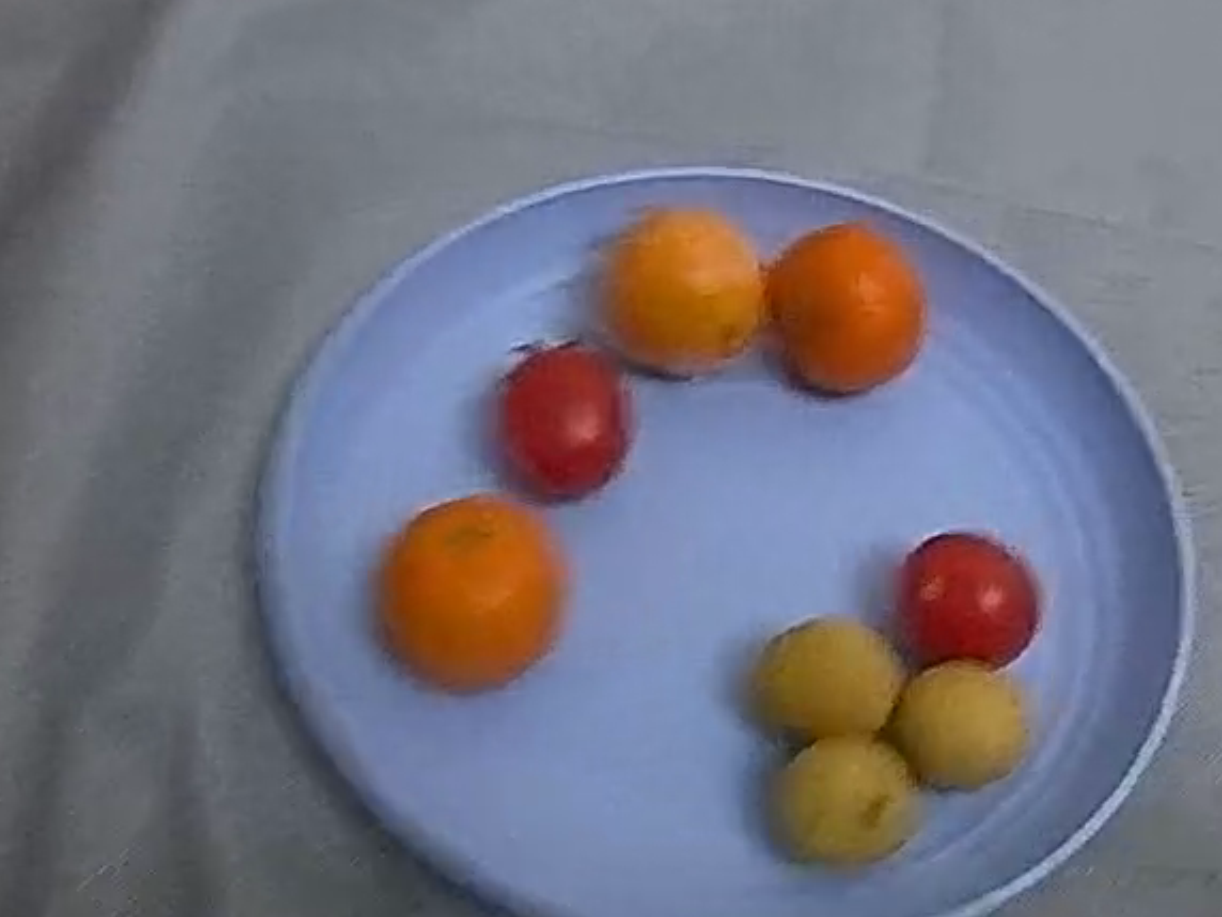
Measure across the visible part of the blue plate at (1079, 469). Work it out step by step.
Physical size ≈ 19.7 cm
Opposite edges: (257, 569), (1191, 569)
Size in the image = 1191 - 257 = 934 px
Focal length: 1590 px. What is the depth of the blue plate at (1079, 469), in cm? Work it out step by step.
Depth = focal length · physical size / size in the image = 1590 · 19.7 / 934 = 33.5 cm
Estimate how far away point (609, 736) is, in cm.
32.4
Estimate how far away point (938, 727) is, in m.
0.31
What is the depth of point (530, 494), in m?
0.35
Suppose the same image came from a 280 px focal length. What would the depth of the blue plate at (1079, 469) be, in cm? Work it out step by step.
Depth = focal length · physical size / size in the image = 280 · 19.7 / 934 = 5.9 cm
